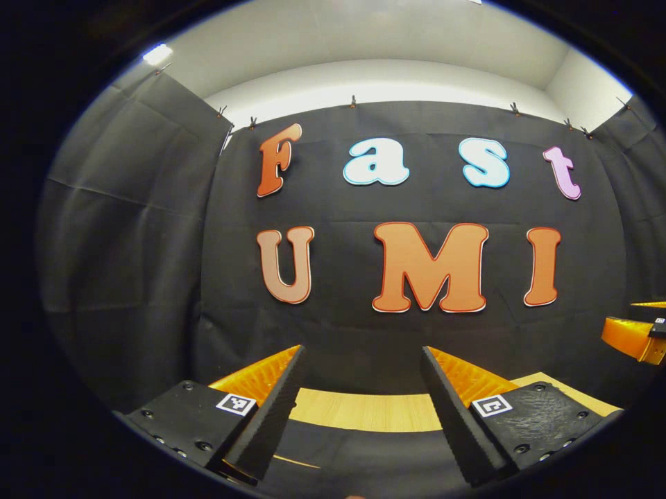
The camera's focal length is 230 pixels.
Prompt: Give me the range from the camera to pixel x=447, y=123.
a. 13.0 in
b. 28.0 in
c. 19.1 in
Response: b

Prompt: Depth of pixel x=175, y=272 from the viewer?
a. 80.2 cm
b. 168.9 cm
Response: a

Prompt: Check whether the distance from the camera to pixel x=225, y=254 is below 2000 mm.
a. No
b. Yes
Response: b

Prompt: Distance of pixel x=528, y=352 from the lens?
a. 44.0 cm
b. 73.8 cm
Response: a

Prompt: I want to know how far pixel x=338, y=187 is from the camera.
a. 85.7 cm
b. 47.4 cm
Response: a

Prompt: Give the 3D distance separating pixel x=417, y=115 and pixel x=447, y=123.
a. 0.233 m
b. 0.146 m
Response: b

